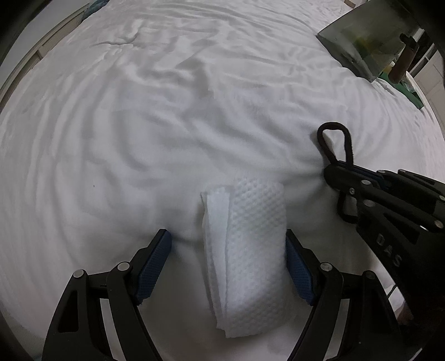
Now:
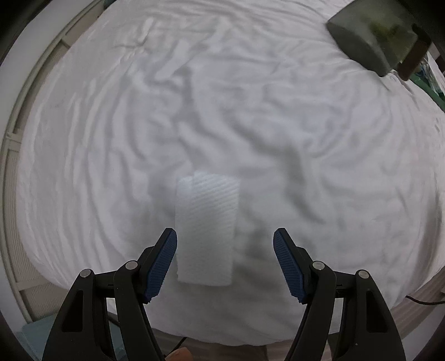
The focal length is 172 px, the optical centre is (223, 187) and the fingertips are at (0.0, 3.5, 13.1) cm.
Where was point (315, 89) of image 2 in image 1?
[331, 92]
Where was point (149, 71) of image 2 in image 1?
[144, 62]
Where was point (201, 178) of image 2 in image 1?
[243, 187]
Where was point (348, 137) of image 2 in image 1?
[364, 136]
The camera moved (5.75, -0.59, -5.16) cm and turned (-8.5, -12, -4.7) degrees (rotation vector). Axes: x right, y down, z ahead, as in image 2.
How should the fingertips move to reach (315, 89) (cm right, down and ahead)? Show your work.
In image 1: (331, 92)
Lens distortion: too large to triangulate
Estimated depth: about 15.7 cm
Right of the camera: about 10.9 cm
Down from the camera: about -11.5 cm
Offset = (right, down, depth) - fingertips = (10.9, -11.5, 15.7) - (0.0, 3.5, 13.1) = (10.9, -15.0, 2.6) cm
Between the fingers? no
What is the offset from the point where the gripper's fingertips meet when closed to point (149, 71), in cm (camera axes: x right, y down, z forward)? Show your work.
In image 1: (144, 62)
Lens distortion: significant, but it mostly cancels in the depth
With the camera's turn undone = (144, 62) rotated by (8.5, 12, 4.7) degrees = (189, 24)
Disparity in y = 24 - 71 = -47 px
Pixels from centre = 24 - 187 = -163 px
Depth = (focal length * move down - pixels from centre * move ahead) / disparity = (172 * (-0.59) - (-163) * (-5.16)) / (-47) = (-101.48 - 841.08) / (-47) = -942.56 / (-47) = 20.1 cm
Right of the camera: about -11.4 cm
Down from the camera: about -17.8 cm
Offset = (right, down, depth) - fingertips = (-11.4, -17.8, 20.1) - (0.0, 3.5, 13.1) = (-11.4, -21.3, 7.0) cm
Between the fingers? no
